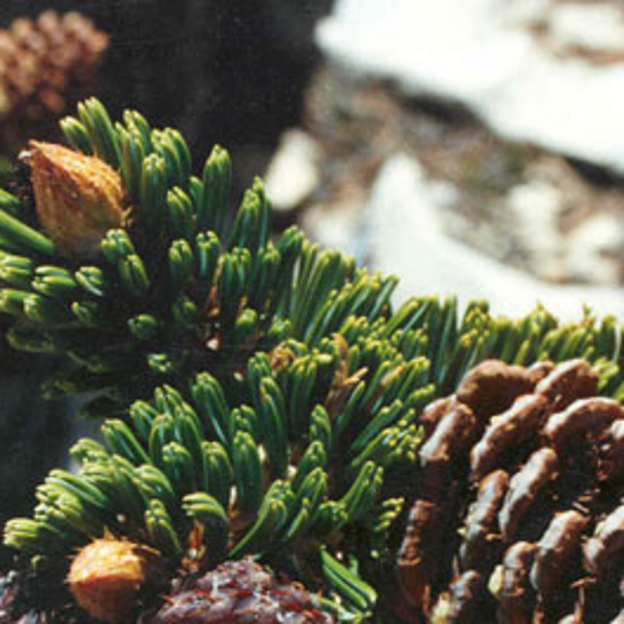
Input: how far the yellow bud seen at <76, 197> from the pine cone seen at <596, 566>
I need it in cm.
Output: 10.2 cm
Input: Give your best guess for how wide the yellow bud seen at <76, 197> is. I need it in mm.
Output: 14 mm
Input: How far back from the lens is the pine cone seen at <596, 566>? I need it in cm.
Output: 25.9 cm
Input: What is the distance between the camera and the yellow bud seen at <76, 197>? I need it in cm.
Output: 25.3 cm
